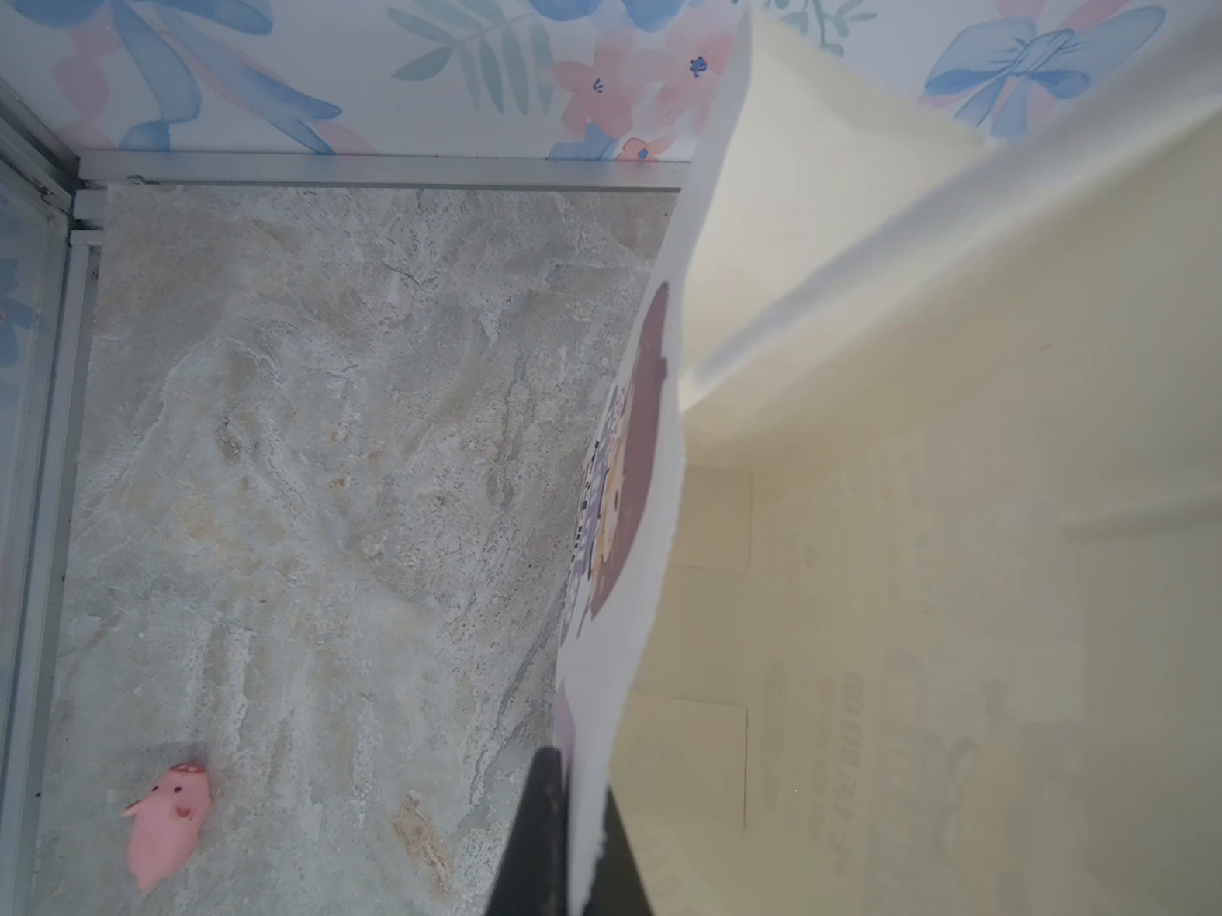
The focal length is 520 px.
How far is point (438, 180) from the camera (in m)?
0.377
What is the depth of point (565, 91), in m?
0.358
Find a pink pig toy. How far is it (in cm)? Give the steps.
Position in the image: (168, 821)
Edge pixels: (144, 797), (194, 851)
Apparent span = sqrt((194 - 144)^2 + (851 - 797)^2) = 74 px
Real span: about 3.7 cm
Distance from the camera = focal length * real span / apparent span = 520 * 3.7 / 74 = 26.0 cm
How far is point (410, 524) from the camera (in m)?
0.326
